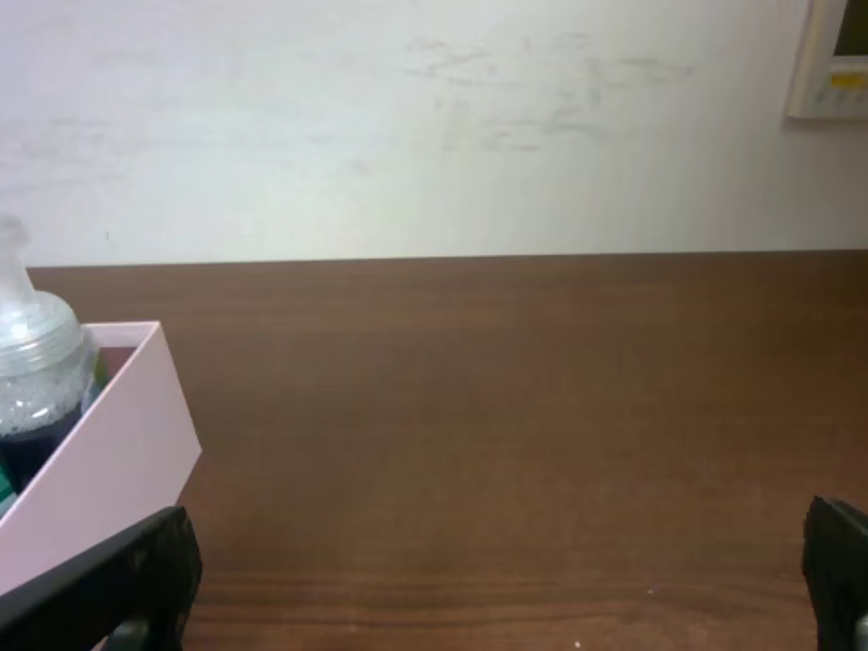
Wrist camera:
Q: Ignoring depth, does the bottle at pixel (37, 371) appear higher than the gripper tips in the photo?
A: Yes.
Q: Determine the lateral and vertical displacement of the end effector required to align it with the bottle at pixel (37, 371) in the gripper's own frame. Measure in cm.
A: You'd move 19.5 centimeters left and 5.4 centimeters down.
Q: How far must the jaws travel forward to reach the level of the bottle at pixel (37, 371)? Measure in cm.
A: It's 15.0 centimeters.
